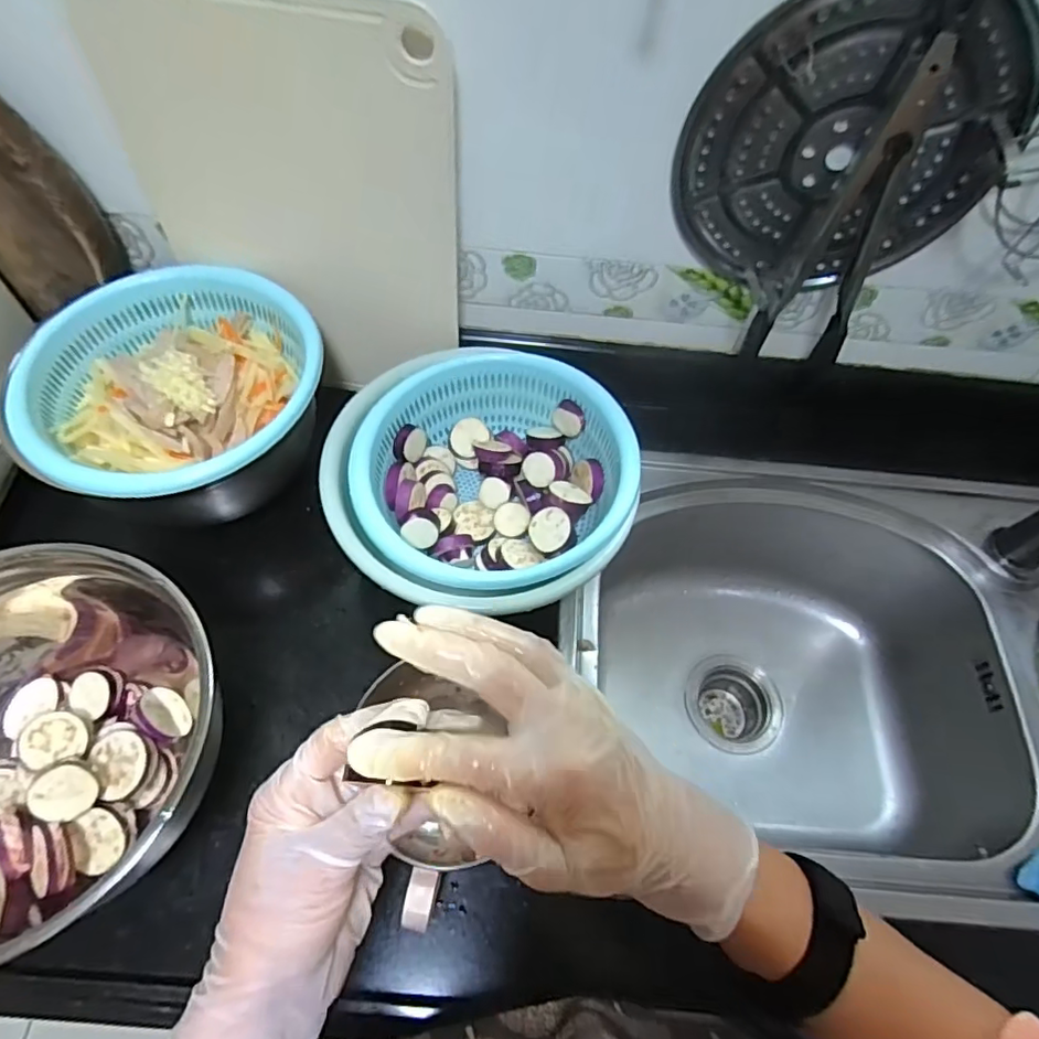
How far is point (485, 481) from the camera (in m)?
0.490
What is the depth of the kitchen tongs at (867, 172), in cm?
47.4
